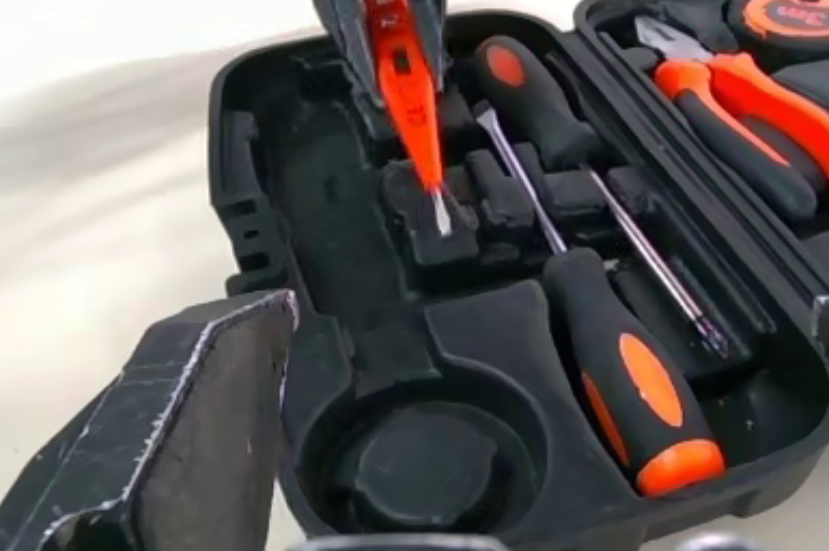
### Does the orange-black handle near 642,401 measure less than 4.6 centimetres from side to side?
yes

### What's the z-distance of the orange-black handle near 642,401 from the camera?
about 21.4 centimetres

